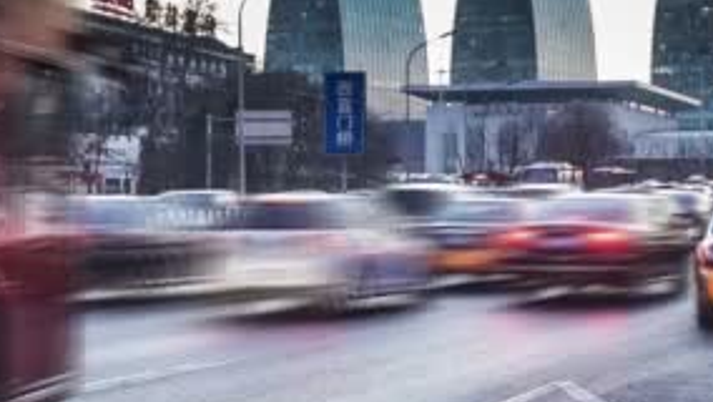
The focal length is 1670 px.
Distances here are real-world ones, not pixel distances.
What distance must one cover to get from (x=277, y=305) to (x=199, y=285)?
16.5 feet

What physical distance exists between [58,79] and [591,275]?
13.9m

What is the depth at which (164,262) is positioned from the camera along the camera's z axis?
25.5 metres

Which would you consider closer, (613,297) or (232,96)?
(613,297)

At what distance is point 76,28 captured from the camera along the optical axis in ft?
34.1

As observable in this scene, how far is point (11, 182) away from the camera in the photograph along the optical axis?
9.31 meters

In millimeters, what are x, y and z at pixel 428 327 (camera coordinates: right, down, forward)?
(812, 1437, 18898)

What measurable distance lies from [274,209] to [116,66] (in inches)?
369

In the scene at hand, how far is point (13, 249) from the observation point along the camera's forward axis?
9.38 metres

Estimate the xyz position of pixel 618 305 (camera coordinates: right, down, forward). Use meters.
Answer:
(3.57, 1.42, 22.61)

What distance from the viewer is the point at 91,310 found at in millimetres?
23278

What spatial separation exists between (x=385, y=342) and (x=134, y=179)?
5959 cm

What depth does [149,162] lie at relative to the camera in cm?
7053

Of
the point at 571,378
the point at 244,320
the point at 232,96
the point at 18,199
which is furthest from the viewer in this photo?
the point at 232,96

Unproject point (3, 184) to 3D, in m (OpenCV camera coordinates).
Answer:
(-1.94, -0.09, 9.18)

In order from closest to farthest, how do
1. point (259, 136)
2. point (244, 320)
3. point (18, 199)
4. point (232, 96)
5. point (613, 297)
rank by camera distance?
point (18, 199) → point (244, 320) → point (613, 297) → point (259, 136) → point (232, 96)

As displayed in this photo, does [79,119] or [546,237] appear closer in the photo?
[79,119]

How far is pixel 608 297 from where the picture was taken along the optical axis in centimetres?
2414

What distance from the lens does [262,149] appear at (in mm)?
76630

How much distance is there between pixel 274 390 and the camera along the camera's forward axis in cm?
1268

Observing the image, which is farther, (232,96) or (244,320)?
(232,96)

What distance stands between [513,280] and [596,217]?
4.64 metres

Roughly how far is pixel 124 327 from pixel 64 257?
379 inches
